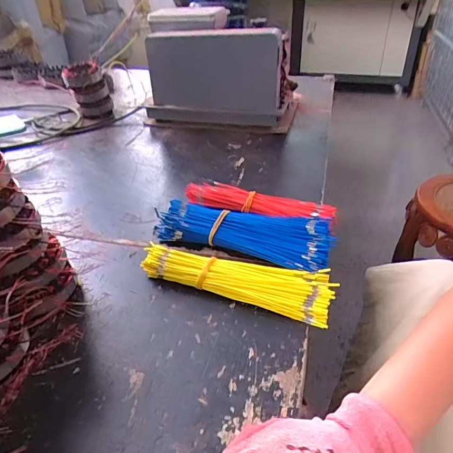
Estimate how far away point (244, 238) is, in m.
0.53
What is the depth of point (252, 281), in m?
0.47
